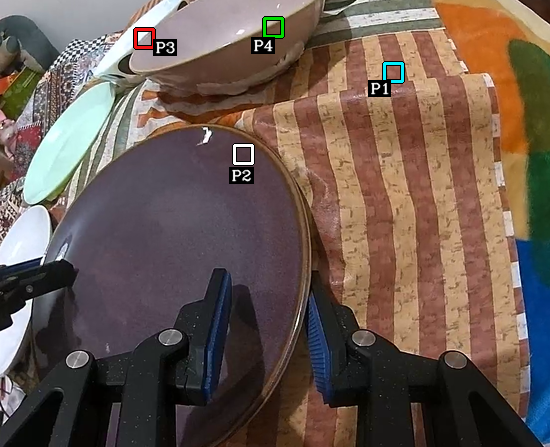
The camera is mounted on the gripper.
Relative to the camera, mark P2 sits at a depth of 15.1 cm.
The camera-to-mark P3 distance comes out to 21.1 cm.
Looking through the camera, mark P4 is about 13.8 cm away.
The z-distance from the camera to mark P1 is 15.3 cm.
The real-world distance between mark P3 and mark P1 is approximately 20.2 cm.
